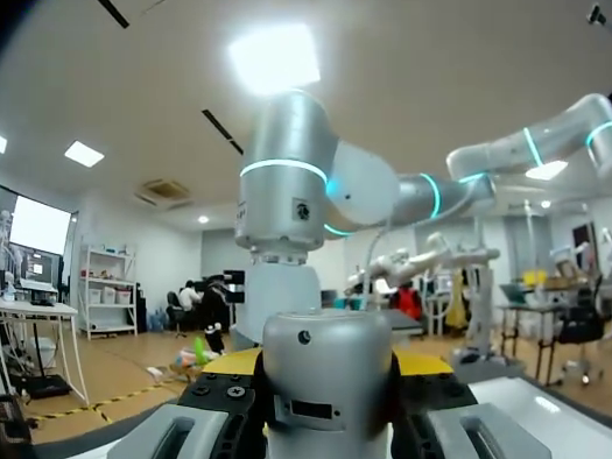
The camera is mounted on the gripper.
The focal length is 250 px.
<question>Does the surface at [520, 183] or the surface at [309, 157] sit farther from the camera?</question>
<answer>the surface at [520, 183]</answer>
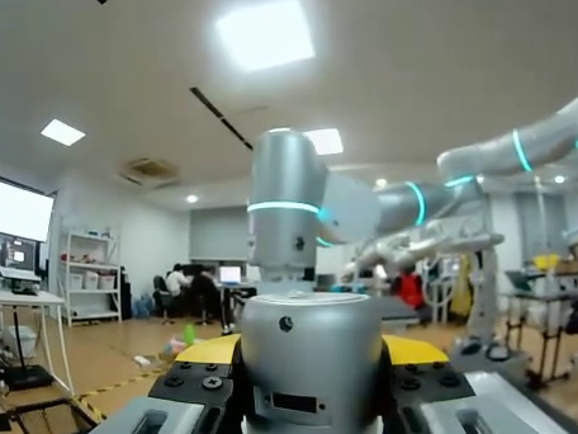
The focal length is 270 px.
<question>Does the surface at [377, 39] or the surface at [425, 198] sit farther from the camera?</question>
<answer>the surface at [377, 39]</answer>
